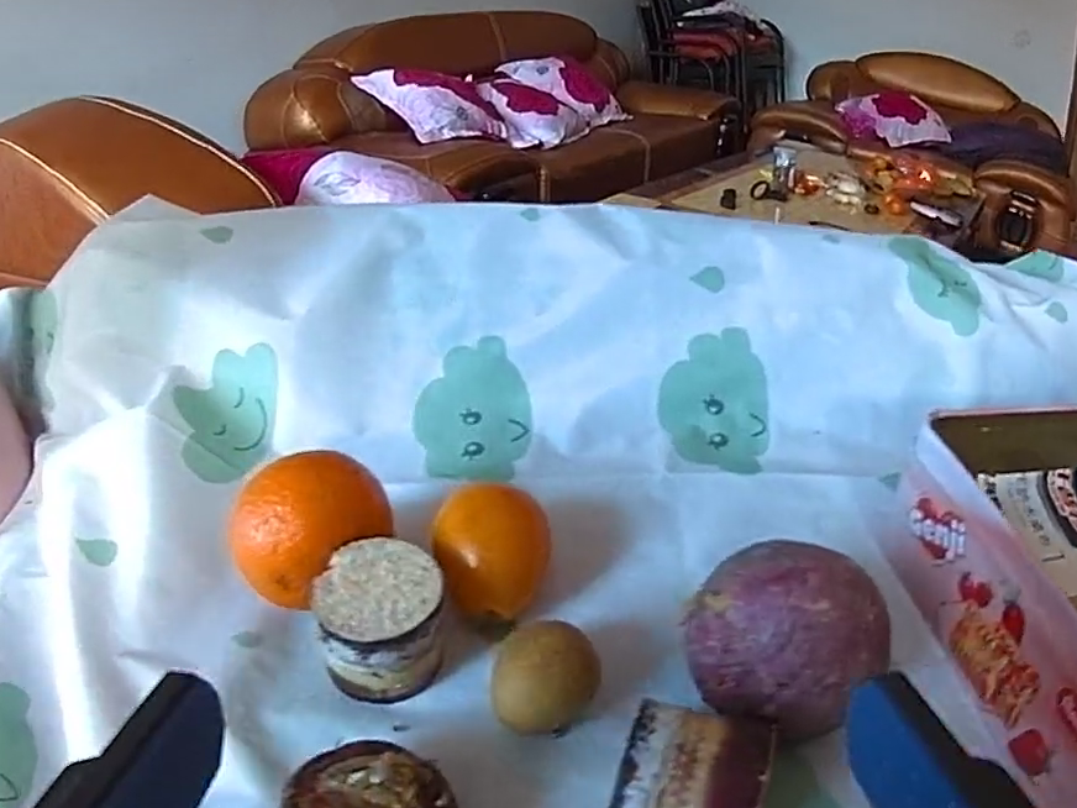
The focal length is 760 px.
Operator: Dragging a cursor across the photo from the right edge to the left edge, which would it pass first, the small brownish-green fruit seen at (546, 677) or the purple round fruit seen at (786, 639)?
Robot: the purple round fruit
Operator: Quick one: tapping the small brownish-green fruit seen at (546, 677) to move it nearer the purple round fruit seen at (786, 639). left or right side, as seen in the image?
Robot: left
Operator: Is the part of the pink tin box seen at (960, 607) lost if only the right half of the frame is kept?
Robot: no
